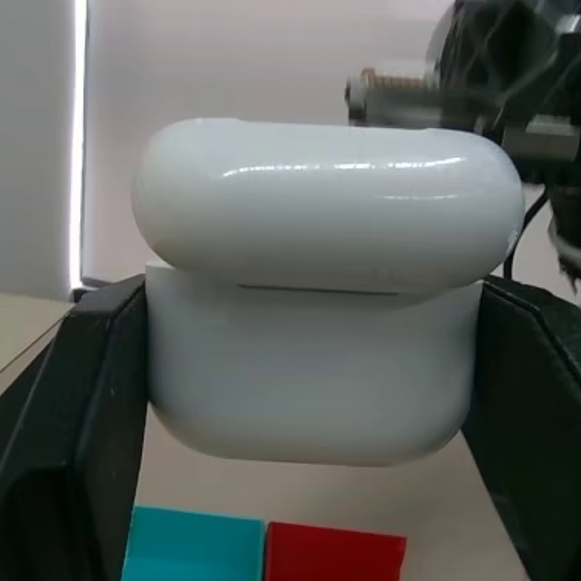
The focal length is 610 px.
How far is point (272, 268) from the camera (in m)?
0.079
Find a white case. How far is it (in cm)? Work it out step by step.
Position in the image: (325, 298)
Endpoints: (313, 462), (332, 126)
Size in the image = sqrt((332 - 313)^2 + (462 - 126)^2) = 337 px
Physical size ≈ 5.0 cm
Distance = focal length * physical size / size in the image = 610 * 5.0 / 337 = 9.1 cm
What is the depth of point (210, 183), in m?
0.076
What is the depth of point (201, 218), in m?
0.076
